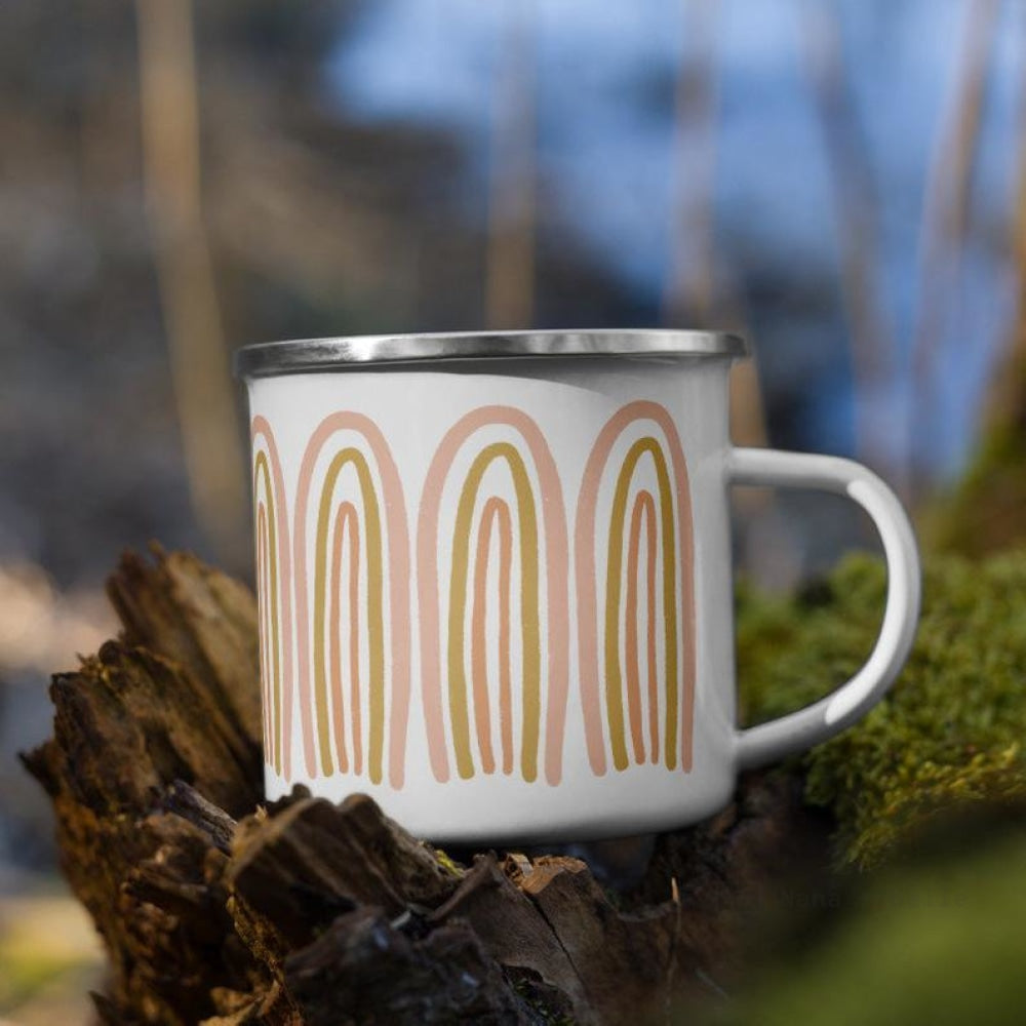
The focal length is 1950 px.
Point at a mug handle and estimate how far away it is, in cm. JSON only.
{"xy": [894, 612], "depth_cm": 34.0}
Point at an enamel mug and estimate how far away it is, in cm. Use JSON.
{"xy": [523, 577], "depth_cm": 31.8}
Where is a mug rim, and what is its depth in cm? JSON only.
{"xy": [475, 349], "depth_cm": 31.0}
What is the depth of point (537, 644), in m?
0.319
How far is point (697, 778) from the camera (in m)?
0.335
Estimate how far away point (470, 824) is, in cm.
32.0
